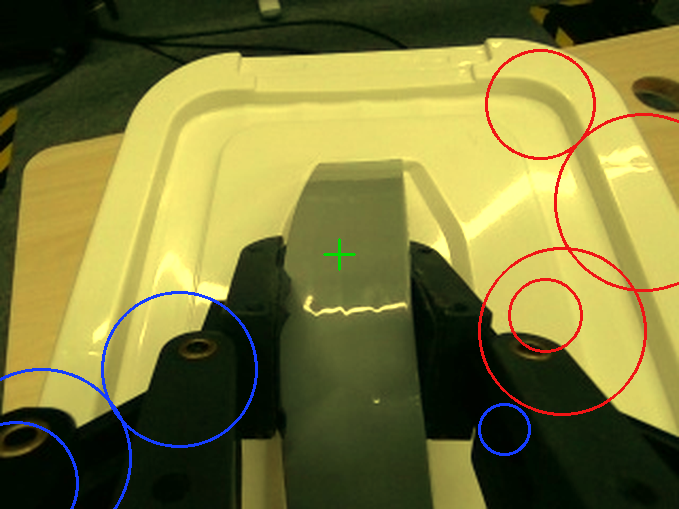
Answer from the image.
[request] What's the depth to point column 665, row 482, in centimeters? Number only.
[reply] 5
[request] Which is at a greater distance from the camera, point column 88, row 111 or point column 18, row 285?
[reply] point column 88, row 111
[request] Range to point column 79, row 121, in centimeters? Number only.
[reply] 126
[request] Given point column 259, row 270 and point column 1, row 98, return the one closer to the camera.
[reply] point column 259, row 270
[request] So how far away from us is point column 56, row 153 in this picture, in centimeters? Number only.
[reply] 36
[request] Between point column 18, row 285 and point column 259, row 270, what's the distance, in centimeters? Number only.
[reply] 28
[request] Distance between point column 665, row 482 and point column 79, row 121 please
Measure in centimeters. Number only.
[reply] 150
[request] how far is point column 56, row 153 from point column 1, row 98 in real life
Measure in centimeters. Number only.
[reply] 128
